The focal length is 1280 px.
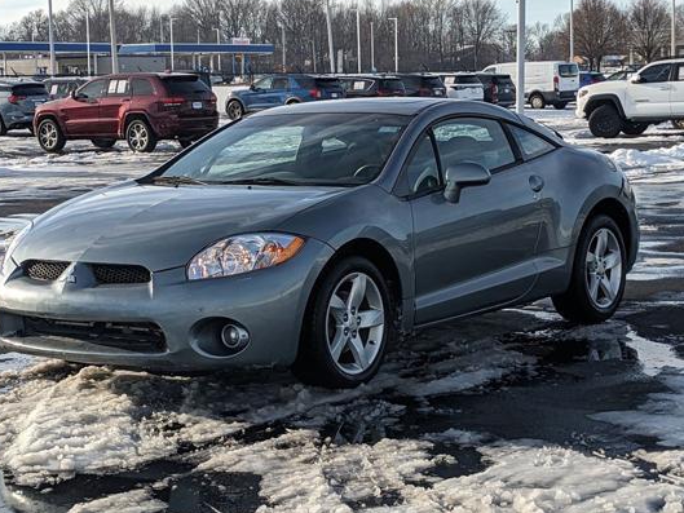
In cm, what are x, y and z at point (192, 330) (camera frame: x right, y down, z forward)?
(-65, 32, 553)

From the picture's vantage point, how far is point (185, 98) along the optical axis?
27321 millimetres

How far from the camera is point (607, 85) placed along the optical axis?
2929cm

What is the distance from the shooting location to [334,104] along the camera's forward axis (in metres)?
7.49

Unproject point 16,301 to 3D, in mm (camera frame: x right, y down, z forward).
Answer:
(-1516, 211, 5932)

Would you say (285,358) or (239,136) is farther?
(239,136)

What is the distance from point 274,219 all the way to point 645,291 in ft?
12.7

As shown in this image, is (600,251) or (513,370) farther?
(600,251)

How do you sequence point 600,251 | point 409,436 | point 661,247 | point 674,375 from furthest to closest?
point 661,247, point 600,251, point 674,375, point 409,436

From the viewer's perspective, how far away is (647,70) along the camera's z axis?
2919 centimetres

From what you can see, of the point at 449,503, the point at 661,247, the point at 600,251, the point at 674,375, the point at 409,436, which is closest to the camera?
the point at 449,503

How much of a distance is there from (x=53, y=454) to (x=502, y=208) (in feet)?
9.91

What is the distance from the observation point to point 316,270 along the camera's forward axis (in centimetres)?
575

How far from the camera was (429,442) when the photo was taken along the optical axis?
5.20m

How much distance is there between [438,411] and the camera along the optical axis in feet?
18.7

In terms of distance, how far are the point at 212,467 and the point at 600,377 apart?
7.59 ft

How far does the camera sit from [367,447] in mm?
5122

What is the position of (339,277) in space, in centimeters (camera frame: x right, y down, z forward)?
(-1, 10, 590)

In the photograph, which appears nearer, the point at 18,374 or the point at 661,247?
the point at 18,374

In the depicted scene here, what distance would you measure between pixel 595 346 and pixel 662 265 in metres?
3.11

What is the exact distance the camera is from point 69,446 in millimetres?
5105

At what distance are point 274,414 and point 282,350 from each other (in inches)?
11.1

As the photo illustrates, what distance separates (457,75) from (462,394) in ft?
132
